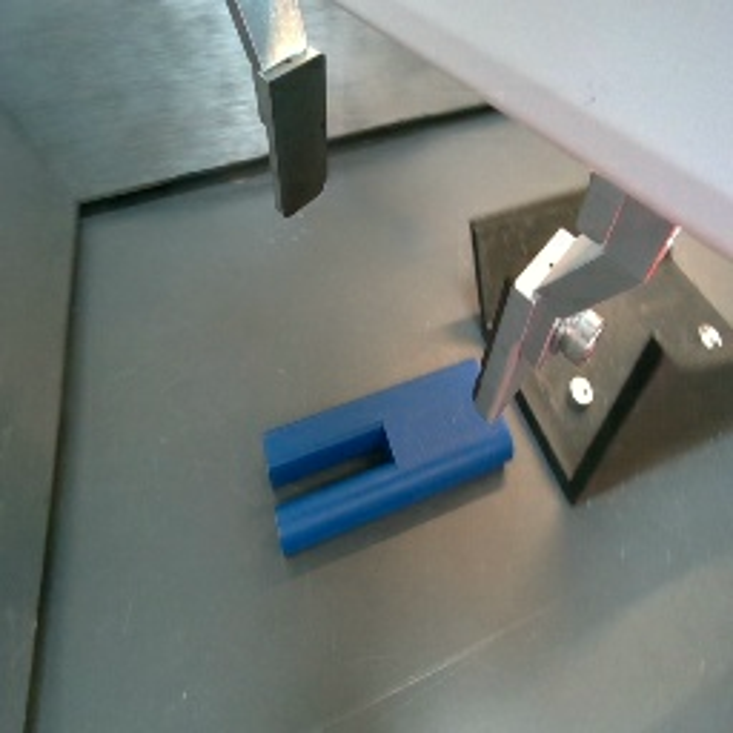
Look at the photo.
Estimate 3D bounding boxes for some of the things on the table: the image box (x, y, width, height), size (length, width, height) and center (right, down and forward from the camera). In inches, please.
blue plastic block: [263, 361, 250, 194], [3.8, 1.5, 0.6], [0.3, 1.1, 7.5] in

